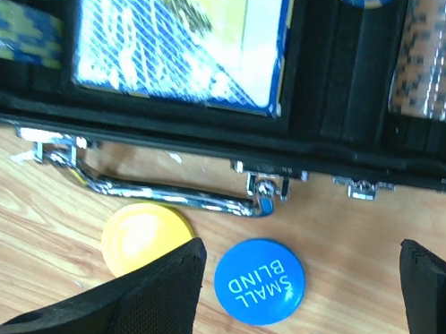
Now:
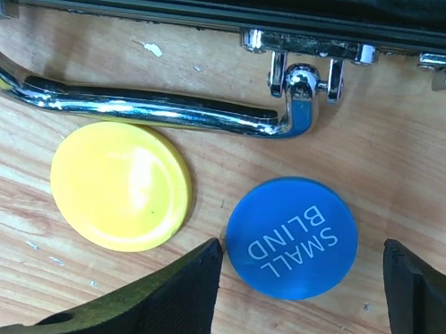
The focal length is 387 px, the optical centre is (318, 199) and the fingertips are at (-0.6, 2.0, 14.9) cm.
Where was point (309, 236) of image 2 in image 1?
[272, 280]
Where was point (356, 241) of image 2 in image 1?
[305, 287]
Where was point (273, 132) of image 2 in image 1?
[249, 214]
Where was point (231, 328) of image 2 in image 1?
out of view
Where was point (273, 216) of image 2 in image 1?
[248, 264]
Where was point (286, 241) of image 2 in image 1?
[256, 282]
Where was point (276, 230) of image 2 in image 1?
[249, 273]
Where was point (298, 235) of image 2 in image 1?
[264, 279]
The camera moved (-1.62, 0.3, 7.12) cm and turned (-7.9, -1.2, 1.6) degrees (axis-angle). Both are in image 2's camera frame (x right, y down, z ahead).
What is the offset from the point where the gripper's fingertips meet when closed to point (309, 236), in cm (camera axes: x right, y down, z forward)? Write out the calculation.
Match in image 1: (272, 280)
Lens distortion: small
Without the rotation = (272, 280) rotated by (7.9, 1.2, -1.6) degrees = (283, 227)
Disparity in x = 283 - 309 = -26 px
Pixels from centre = 283 - 318 = -35 px
Depth = (focal length * move right - pixels from centre * move ahead) / disparity = (387 * (-1.62) - (-35) * 7.12) / (-26) = (-626.94 - (-249.2)) / (-26) = -377.74 / (-26) = 14.5 cm
Right of the camera = (x - centre x) * depth / focal length = (309 - 318) * 14.5 / 387 = -0.3 cm
Down from the camera = (y - centre y) * depth / focal length = (236 - 199) * 14.5 / 387 = 1.4 cm
From the fingertips = (right, down, depth) - fingertips = (-0.3, 1.4, 14.5) - (-0.6, 2.0, 14.9) = (0.3, -0.6, -0.4) cm
Between the fingers? yes
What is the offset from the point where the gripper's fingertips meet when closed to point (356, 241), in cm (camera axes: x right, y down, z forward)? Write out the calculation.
Match in image 1: (305, 287)
Lens distortion: small
Without the rotation = (305, 287) rotated by (7.9, 1.2, -1.6) degrees = (315, 232)
Disparity in x = 315 - 356 = -41 px
Pixels from centre = 315 - 318 = -3 px
Depth = (focal length * move right - pixels from centre * move ahead) / disparity = (387 * (-1.62) - (-3) * 7.12) / (-41) = (-626.94 - (-21.36)) / (-41) = -605.58 / (-41) = 14.8 cm
Right of the camera = (x - centre x) * depth / focal length = (356 - 318) * 14.8 / 387 = 1.5 cm
Down from the camera = (y - centre y) * depth / focal length = (241 - 199) * 14.8 / 387 = 1.6 cm
From the fingertips = (right, down, depth) - fingertips = (1.5, 1.6, 14.8) - (-0.6, 2.0, 14.9) = (2.1, -0.4, -0.1) cm
Between the fingers? maybe
